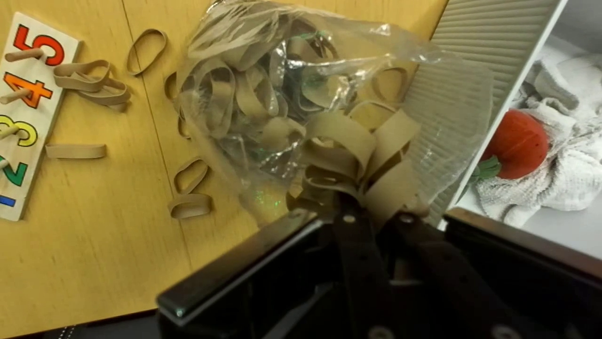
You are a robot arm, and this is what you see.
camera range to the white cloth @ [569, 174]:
431 millimetres
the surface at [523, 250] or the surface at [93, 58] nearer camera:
the surface at [523, 250]
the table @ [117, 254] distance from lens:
432 millimetres
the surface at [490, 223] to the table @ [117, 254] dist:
437 millimetres
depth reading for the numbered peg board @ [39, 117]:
345 millimetres
